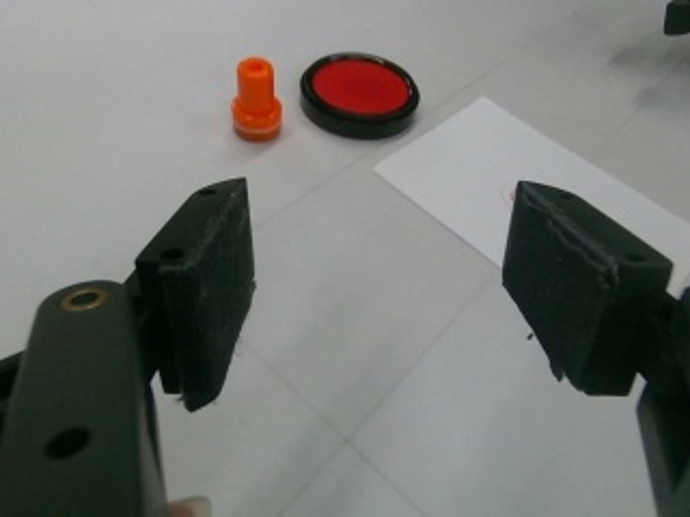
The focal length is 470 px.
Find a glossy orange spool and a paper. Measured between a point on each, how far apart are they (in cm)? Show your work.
Glossy orange spool: at (255, 102), depth ≈ 23.1 cm
Paper: at (458, 169), depth ≈ 25.0 cm
Offset in the image plane ≈ 10.9 cm
Depth offset = 25.0 - 23.1 = 1.9 cm
Total distance = √(offset in the image plane² + depth offset²) = √(10.9² + 1.9²) = 11.1 cm
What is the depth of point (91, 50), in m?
0.276
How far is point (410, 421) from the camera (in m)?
0.165
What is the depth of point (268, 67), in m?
0.225
